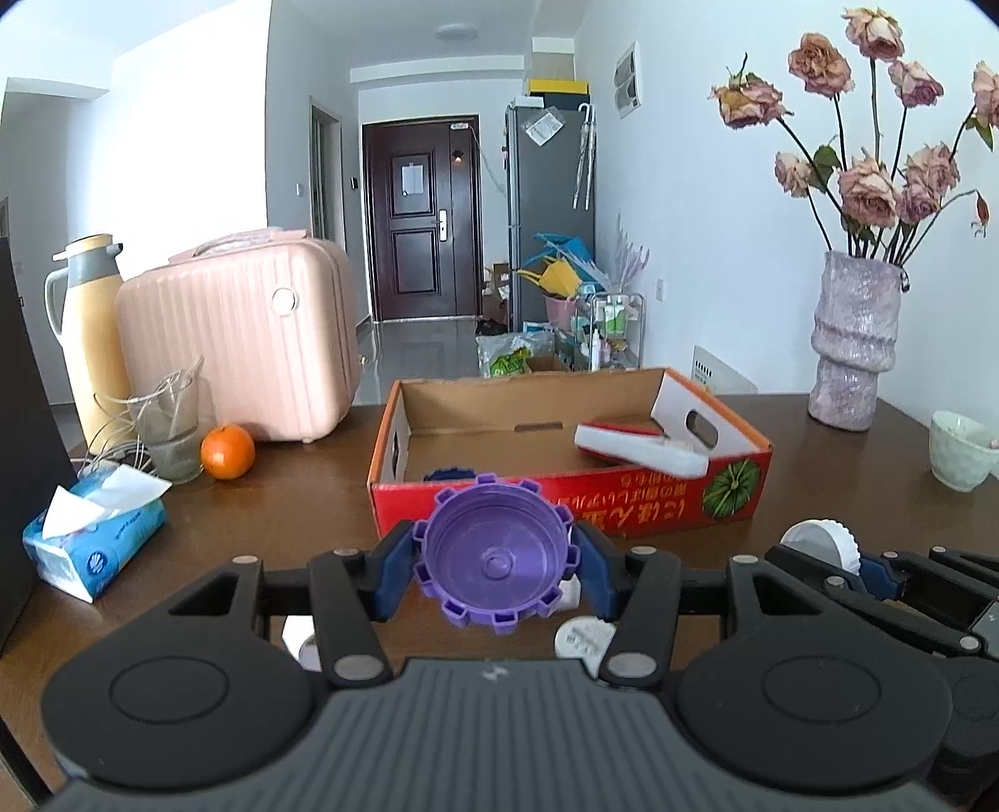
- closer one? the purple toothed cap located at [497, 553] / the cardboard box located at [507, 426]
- the purple toothed cap
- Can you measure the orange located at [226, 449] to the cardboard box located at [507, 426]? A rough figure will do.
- 32 cm
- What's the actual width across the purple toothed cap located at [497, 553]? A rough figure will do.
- 5 cm
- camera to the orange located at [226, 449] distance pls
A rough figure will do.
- 43 cm
